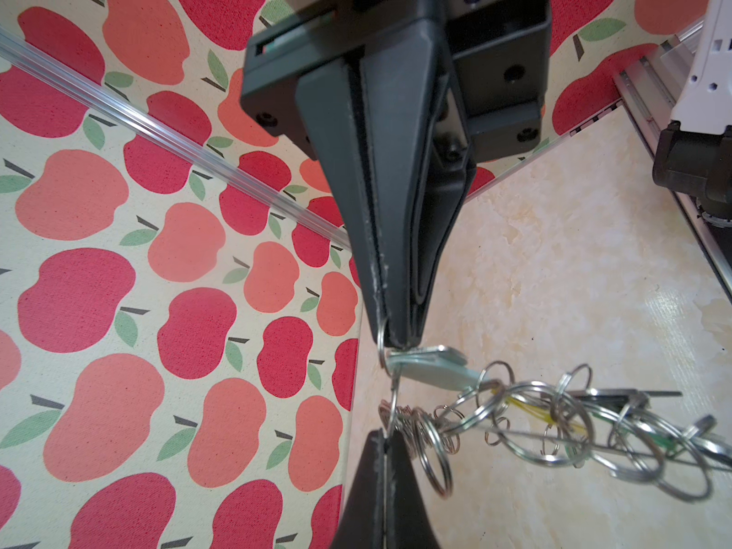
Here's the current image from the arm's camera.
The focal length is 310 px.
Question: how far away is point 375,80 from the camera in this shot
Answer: 0.086 m

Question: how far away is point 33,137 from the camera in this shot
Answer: 0.621 m

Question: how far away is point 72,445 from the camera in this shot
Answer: 0.526 m

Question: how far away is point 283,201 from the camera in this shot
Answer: 0.889 m

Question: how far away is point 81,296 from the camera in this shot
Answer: 0.594 m

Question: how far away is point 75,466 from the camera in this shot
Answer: 0.521 m

